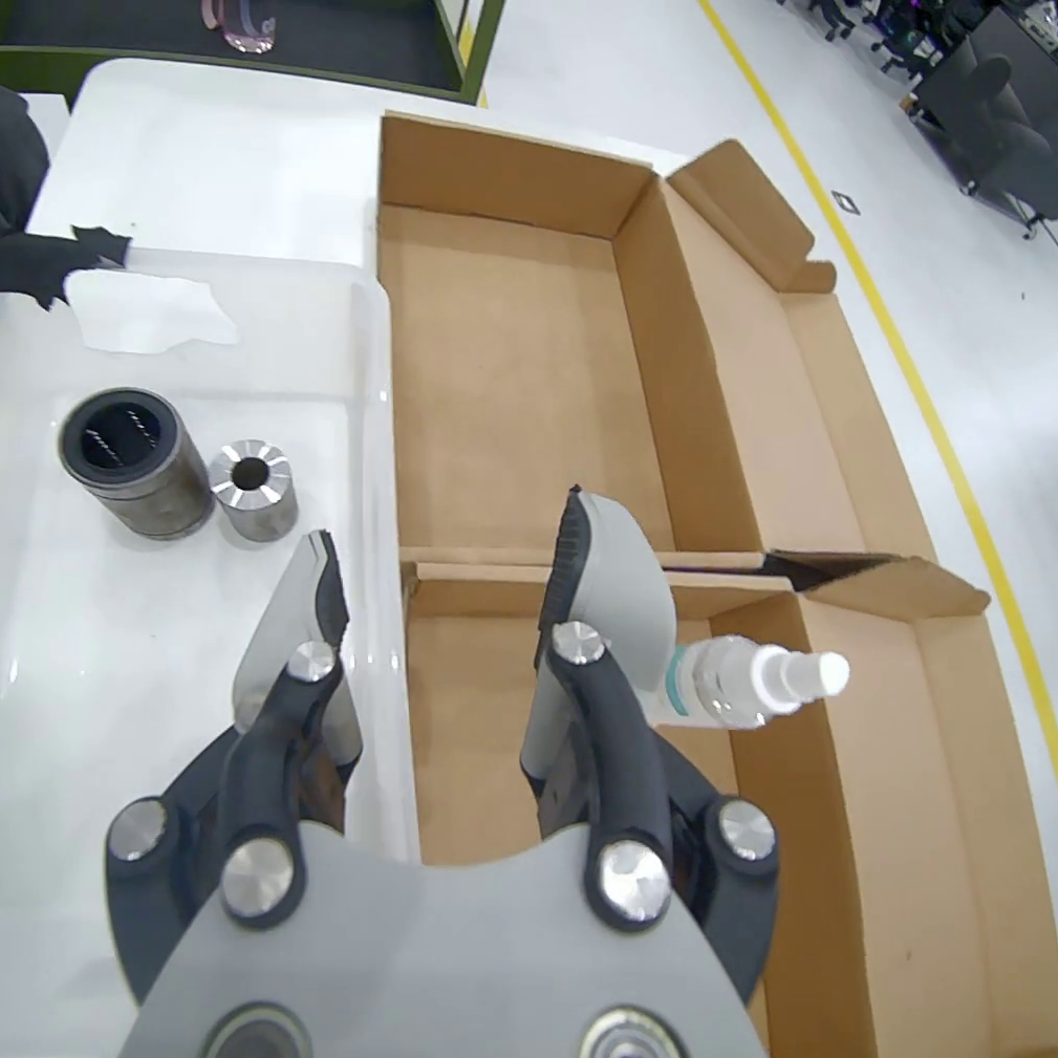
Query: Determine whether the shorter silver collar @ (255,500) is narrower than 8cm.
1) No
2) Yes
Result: 2
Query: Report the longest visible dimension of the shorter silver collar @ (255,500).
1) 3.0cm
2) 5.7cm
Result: 2
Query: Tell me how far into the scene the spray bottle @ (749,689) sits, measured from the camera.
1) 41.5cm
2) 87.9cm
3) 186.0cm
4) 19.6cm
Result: 4
